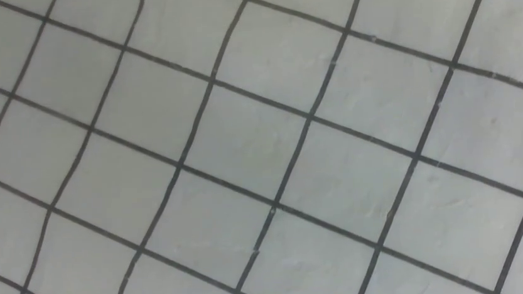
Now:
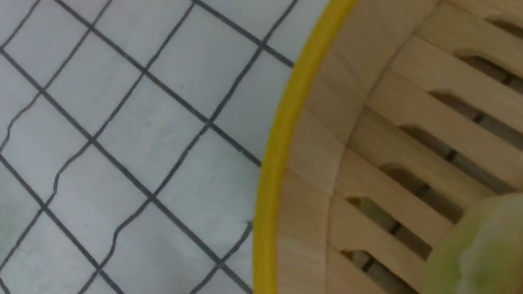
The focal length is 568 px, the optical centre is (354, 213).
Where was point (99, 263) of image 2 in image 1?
out of view
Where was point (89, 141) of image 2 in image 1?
out of view
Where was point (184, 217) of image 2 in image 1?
out of view
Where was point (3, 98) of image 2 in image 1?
out of view
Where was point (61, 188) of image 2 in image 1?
out of view
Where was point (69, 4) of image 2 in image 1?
out of view
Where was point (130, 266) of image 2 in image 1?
out of view
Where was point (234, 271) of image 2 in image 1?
out of view
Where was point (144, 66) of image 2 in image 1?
out of view
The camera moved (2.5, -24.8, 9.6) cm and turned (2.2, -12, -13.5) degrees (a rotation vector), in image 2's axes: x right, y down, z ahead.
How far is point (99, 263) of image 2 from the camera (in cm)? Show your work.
Same point in image 1: out of view, so can't triangulate
Estimated depth ~ 24.4 cm
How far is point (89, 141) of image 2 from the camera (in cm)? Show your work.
Same point in image 1: out of view, so can't triangulate
Estimated depth ~ 26.4 cm
